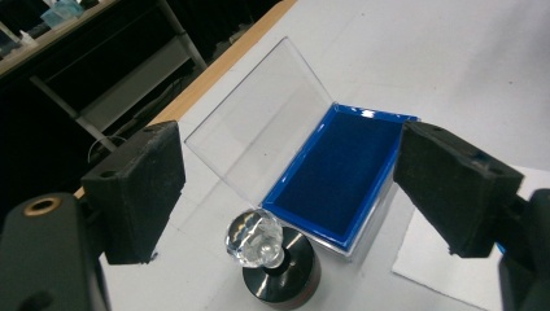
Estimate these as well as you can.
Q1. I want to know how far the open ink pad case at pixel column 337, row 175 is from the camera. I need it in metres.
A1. 0.234

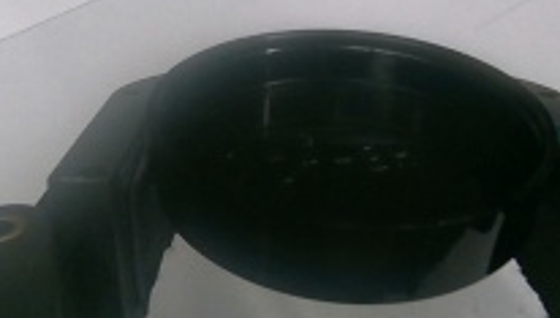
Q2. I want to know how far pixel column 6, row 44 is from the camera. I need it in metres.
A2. 0.172

